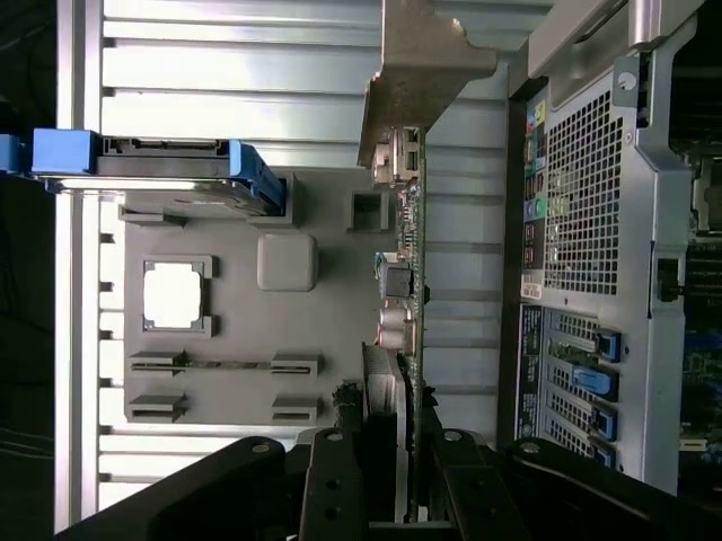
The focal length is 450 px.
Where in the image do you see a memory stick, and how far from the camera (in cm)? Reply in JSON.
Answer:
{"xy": [226, 365], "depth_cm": 34.7}

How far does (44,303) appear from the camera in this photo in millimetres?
1196

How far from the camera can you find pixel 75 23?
1.175 ft

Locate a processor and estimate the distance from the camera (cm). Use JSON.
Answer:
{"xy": [177, 296], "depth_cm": 34.4}

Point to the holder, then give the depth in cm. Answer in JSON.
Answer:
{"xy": [311, 364], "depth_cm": 33.9}

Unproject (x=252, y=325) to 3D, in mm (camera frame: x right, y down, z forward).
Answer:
(-87, 40, 361)

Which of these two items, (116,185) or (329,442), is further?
(116,185)

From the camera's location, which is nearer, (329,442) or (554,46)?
(329,442)

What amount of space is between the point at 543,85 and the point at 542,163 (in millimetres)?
57

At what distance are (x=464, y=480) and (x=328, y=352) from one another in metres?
0.280

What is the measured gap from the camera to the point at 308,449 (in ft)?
0.362

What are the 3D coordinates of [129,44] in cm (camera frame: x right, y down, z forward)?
(-19.0, -19.1, 36.2)

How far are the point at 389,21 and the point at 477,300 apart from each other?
0.976ft

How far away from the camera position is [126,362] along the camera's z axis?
13.59 inches

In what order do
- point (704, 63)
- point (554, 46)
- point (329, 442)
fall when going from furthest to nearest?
point (704, 63) > point (554, 46) > point (329, 442)

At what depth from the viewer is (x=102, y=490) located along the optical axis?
1.216ft

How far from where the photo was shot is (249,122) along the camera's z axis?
0.363m

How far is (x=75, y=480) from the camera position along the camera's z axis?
0.370m

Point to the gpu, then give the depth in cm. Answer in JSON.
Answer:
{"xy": [404, 326], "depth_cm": 14.2}

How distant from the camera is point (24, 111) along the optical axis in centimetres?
120.2

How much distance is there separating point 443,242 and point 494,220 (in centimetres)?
4.6
